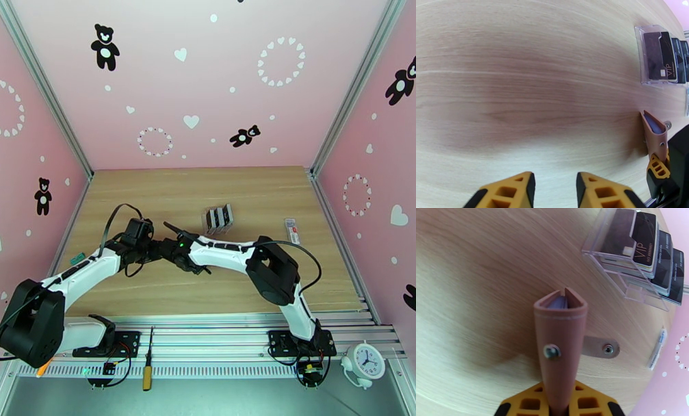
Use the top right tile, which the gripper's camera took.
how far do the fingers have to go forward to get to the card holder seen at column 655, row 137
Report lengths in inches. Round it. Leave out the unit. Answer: 2
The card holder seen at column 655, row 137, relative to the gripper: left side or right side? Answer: right
